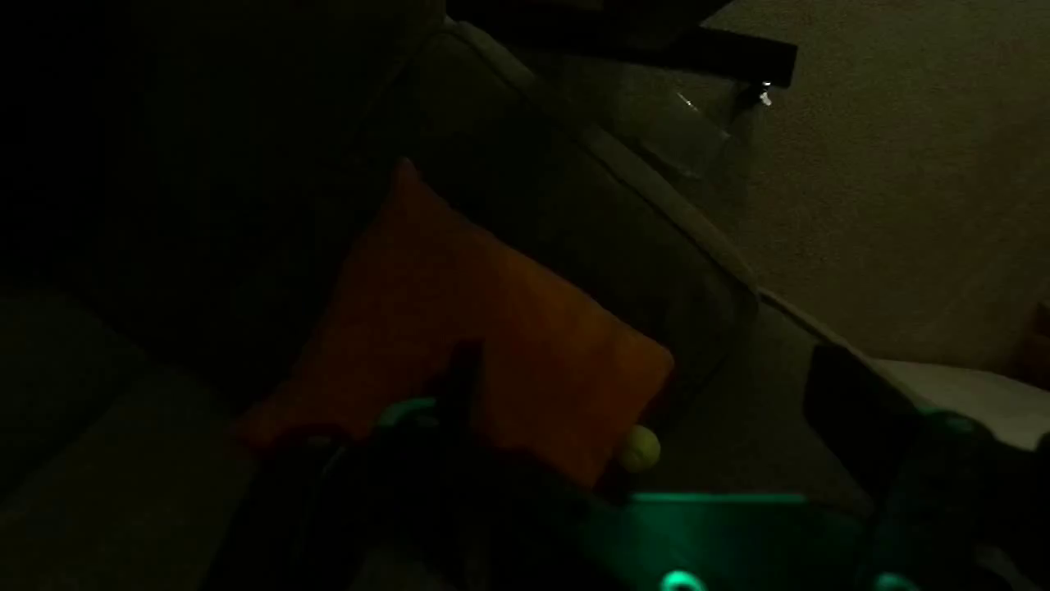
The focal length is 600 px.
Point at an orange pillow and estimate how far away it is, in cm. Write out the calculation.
Pixel: (439, 288)
Edge pixels: (329, 302), (601, 472)
Apparent size = √((601 − 329)² + (472 − 302)²) = 321 px
Real size ≈ 38.2 cm
Distance = focal length × real size / apparent size = 600 × 38.2 / 321 = 71.4 cm
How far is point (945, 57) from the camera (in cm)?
117.6
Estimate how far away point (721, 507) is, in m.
0.10
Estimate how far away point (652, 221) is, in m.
0.79
